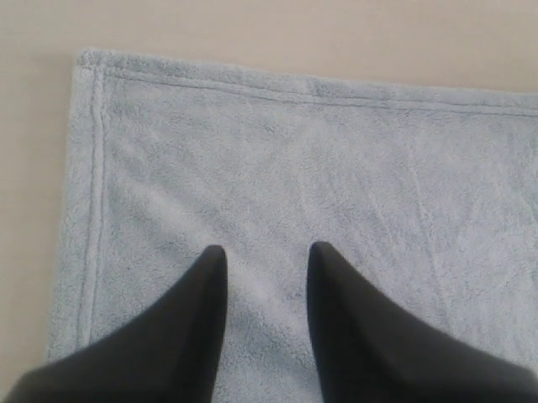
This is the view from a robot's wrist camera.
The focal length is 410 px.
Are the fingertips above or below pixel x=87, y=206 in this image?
Below
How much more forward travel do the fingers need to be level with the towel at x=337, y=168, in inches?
Approx. 7.7 inches
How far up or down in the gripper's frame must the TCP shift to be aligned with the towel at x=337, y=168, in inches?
1.1 inches down
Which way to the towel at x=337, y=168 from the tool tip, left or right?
Right
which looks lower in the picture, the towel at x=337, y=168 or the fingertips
The fingertips
